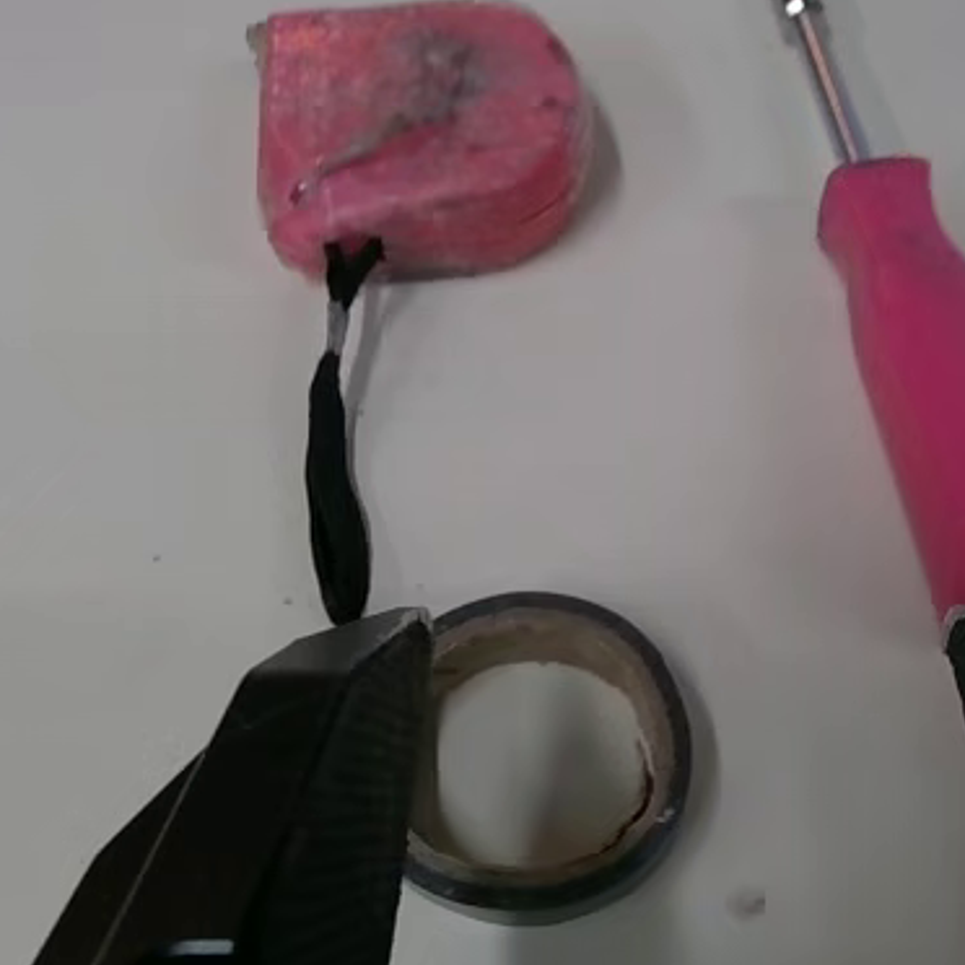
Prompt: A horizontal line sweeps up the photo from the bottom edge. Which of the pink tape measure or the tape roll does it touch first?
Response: The tape roll

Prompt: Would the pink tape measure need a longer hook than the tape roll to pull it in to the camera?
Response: Yes

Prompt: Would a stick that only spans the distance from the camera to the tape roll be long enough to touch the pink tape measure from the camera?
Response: No

